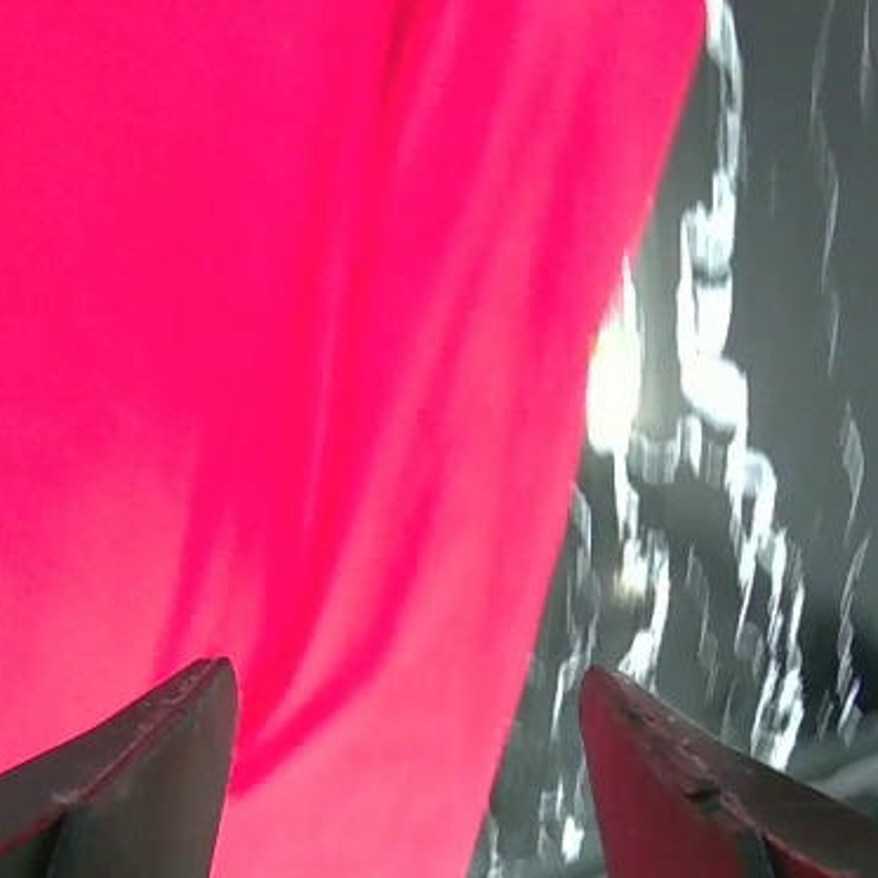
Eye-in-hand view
Operator: how far ahead of the gripper tips is the red cloth at <262, 274> along its axis
I need it in cm.
Robot: 15.8 centimetres
Operator: Does the end effector need a leftward or rightward shift to align with the red cloth at <262, 274>?
Robot: left
